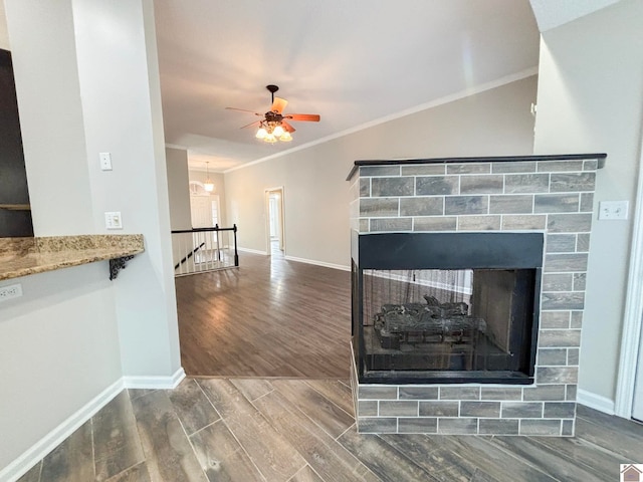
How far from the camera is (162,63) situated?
108 inches

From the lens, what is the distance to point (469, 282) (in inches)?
56.9

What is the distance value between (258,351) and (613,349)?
2411 millimetres

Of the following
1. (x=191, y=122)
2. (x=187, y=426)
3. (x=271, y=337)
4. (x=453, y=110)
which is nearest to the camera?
(x=187, y=426)

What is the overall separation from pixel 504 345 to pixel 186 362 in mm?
2307

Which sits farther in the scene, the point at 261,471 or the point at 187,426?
the point at 187,426

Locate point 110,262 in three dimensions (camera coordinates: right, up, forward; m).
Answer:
(-1.39, -0.14, 1.73)

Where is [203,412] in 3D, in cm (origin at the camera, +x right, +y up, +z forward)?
(-71, -103, 159)

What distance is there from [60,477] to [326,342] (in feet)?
5.88

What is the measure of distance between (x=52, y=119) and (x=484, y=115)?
4205 millimetres

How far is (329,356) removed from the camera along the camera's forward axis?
2.25m

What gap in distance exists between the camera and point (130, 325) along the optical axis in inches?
71.4

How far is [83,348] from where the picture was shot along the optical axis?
5.12ft

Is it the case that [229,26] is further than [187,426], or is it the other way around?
[229,26]

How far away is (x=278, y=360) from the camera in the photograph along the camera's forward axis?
86.4 inches

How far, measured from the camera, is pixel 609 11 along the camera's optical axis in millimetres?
1423

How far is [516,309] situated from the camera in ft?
4.59

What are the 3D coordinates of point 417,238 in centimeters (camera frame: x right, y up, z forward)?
(48, 1, 131)

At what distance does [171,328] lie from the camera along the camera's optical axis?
184 cm

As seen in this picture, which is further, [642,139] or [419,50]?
[419,50]

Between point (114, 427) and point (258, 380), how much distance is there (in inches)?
32.7

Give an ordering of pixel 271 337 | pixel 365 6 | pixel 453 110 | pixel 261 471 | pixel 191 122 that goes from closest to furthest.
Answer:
pixel 261 471, pixel 365 6, pixel 271 337, pixel 453 110, pixel 191 122

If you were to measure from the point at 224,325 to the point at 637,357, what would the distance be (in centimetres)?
318
